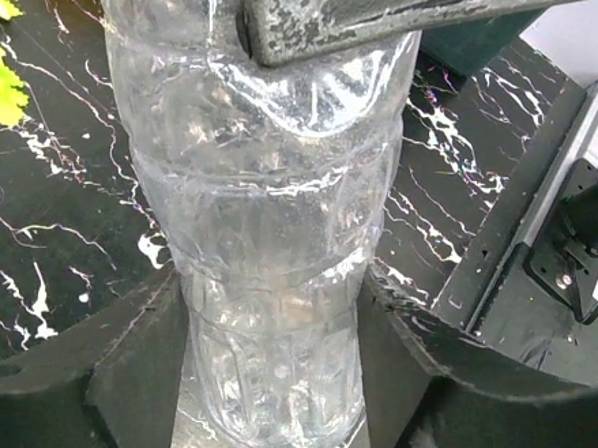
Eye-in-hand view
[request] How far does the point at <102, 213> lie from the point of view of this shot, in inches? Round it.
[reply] I'd say 14 inches.
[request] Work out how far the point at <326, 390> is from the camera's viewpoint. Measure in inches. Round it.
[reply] Roughly 6 inches.
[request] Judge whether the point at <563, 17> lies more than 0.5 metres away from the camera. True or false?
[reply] true
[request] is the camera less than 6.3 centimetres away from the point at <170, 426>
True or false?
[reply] false
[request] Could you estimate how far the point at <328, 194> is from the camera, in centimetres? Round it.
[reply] Estimated at 11 centimetres.
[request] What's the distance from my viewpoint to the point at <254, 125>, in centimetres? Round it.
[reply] Looks like 9 centimetres.
